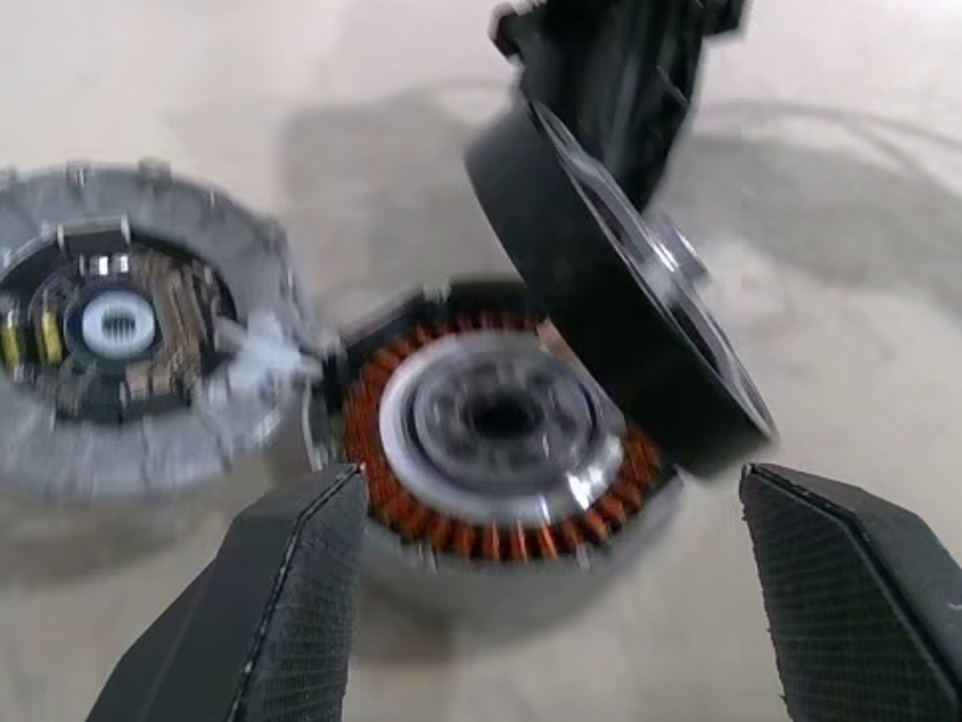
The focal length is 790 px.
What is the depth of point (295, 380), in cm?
16.8
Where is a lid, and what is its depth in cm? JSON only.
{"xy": [613, 277], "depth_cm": 12.3}
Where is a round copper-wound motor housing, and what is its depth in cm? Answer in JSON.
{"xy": [462, 553], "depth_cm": 15.4}
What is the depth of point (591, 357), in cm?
13.5
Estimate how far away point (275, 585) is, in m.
0.071
